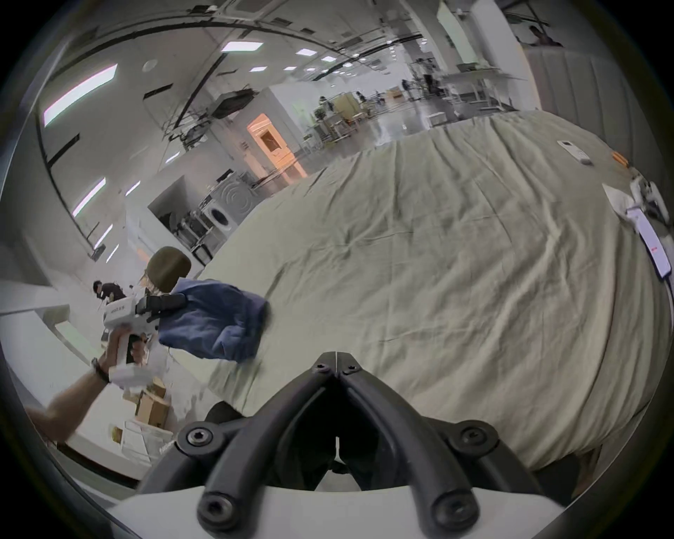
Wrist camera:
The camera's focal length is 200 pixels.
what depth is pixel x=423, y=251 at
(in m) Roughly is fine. 0.31 meters
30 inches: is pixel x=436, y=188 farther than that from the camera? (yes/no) no
